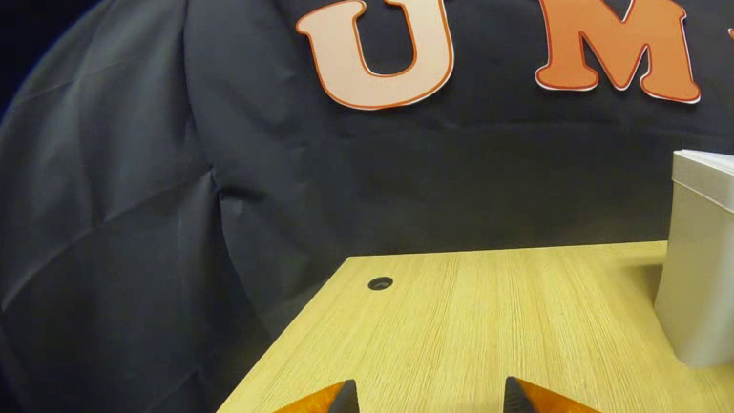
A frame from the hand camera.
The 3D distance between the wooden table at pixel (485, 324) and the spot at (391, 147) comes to 43 centimetres.
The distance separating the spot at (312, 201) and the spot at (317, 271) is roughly 22 centimetres.
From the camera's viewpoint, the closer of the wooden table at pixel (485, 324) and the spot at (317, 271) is the wooden table at pixel (485, 324).
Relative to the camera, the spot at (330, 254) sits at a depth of 80 centimetres.
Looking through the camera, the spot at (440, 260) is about 66 centimetres away.
